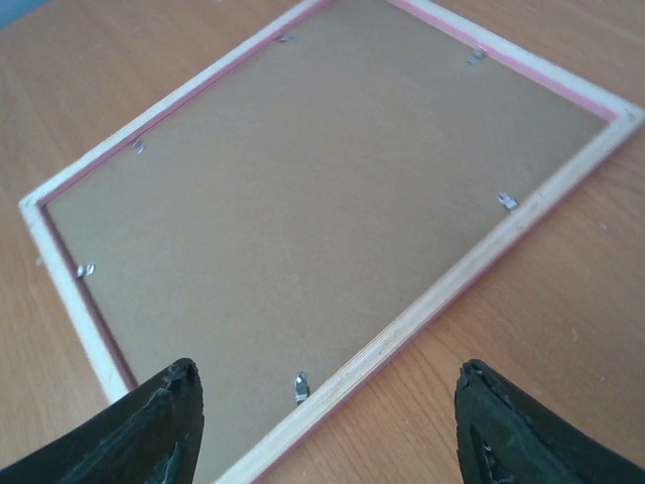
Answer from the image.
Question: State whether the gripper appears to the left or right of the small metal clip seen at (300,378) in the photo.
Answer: right

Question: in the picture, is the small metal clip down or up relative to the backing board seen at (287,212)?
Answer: down

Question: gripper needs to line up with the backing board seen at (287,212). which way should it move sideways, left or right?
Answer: left

